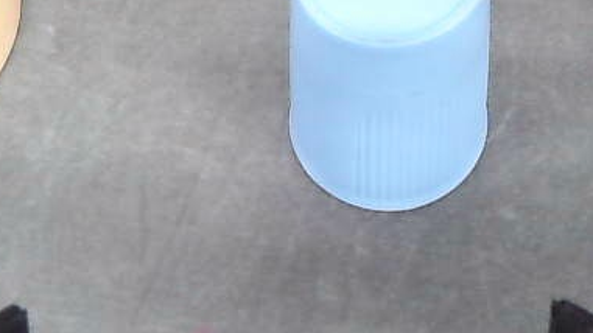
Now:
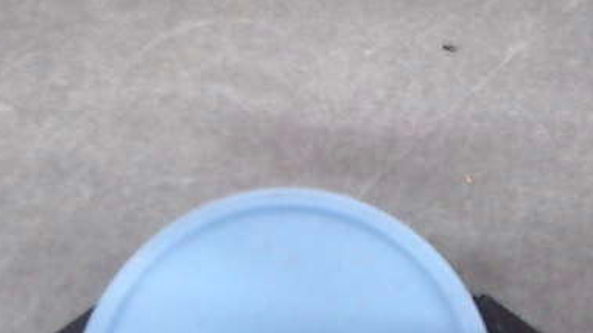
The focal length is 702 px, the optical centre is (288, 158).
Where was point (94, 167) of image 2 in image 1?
out of view
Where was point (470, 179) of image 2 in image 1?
out of view
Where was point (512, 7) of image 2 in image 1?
out of view
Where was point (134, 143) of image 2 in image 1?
out of view
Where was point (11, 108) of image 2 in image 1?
out of view
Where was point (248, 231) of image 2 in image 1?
out of view
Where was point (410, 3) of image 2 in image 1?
out of view
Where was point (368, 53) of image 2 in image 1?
out of view
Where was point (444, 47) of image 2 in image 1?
out of view
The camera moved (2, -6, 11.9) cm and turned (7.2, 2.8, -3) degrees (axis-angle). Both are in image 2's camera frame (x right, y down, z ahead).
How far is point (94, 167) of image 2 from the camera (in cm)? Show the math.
Match in image 1: out of view, so can't triangulate
Depth ≈ 23.4 cm
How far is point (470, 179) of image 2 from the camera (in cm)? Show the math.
Match in image 1: out of view, so can't triangulate
Depth ≈ 22.6 cm
